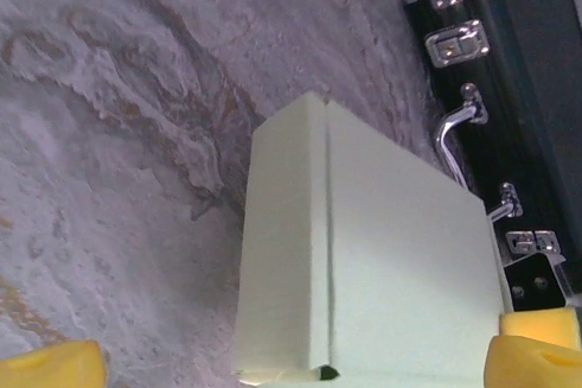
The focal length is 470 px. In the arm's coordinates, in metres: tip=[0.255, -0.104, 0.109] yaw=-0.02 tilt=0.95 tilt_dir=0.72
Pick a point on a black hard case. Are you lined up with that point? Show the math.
Black hard case: at (542, 141)
Spot straight below the gripper: (84, 315)
Offset right in the picture ≈ 0.310 m
Offset up in the picture ≈ 0.105 m
Picture right, in the arm's axes = (cos(yaw), sin(yaw)) = (cos(-0.02), sin(-0.02)) = (1.000, -0.020)
Picture up, in the arm's axes = (-sin(yaw), cos(yaw)) = (0.020, 1.000)
Move = offset right * picture right + offset up * picture up = 0.310 * (1.000, -0.020) + 0.105 * (0.020, 1.000) = (0.312, 0.099) m
Target = tip + move = (0.255, -0.104) + (0.312, 0.099) = (0.567, -0.005) m
Distance to move = sqrt(0.312^2 + 0.099^2) = 0.327 m
Lined up (within 0.02 m)? 0.327 >= 0.02, so no
